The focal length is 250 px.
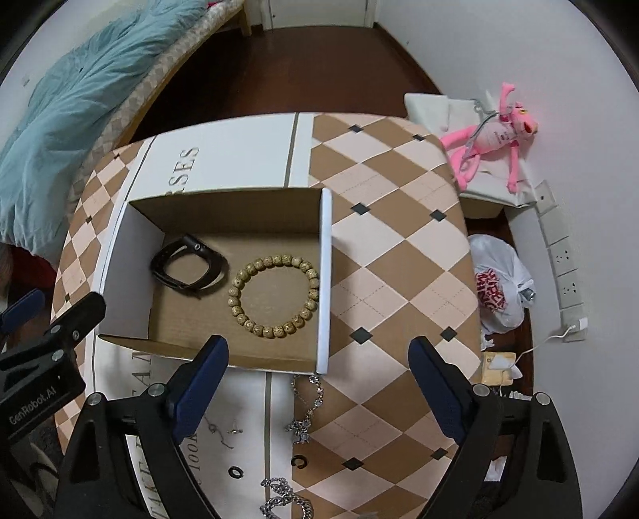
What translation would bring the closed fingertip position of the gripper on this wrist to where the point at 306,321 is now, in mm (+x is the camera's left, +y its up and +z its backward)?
(10, -5, -76)

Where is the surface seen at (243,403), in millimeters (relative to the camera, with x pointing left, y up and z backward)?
(64, -114, -185)

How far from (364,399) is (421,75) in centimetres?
153.0

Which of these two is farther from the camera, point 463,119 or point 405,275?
point 463,119

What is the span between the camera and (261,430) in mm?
178

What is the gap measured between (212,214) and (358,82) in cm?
123.7

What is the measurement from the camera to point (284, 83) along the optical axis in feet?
3.18

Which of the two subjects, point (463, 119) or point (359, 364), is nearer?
point (359, 364)

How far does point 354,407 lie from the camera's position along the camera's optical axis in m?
0.18

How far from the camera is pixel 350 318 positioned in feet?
0.68

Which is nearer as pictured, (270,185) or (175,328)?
(175,328)

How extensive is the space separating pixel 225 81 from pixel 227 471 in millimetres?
1576

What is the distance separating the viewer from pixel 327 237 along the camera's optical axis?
0.15 m

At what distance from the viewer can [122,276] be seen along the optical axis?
16.4 centimetres

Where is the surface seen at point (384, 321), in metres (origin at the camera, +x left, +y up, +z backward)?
(-0.058, -0.043, -0.205)

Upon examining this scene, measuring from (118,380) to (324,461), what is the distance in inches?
9.03

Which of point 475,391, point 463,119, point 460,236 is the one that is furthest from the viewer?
point 463,119

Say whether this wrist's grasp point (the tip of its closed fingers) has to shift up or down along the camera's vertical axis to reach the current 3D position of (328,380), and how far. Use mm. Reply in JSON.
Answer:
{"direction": "down", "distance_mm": 54}

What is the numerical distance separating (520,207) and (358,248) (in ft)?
2.24

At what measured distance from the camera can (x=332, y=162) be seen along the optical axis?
9.98 inches

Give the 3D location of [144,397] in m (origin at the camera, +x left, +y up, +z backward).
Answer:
(0.059, -0.043, -0.060)

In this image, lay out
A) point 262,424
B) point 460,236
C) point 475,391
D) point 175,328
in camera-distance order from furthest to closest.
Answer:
point 460,236, point 175,328, point 262,424, point 475,391

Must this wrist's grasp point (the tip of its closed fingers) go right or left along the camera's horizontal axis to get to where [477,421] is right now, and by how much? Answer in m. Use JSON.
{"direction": "right", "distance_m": 0.046}

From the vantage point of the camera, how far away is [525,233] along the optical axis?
555 mm

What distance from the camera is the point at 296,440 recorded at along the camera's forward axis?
17.6cm

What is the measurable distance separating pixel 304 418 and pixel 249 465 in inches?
2.94

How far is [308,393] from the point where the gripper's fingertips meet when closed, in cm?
8.8
